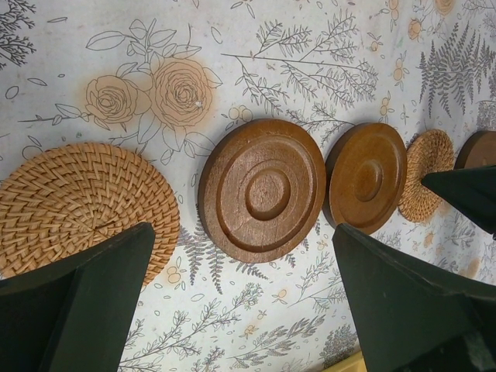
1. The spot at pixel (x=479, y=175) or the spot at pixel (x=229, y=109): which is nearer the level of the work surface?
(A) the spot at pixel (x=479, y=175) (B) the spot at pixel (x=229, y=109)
B
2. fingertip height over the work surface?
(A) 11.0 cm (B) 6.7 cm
B
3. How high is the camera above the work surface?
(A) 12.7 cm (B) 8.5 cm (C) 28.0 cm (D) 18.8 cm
D
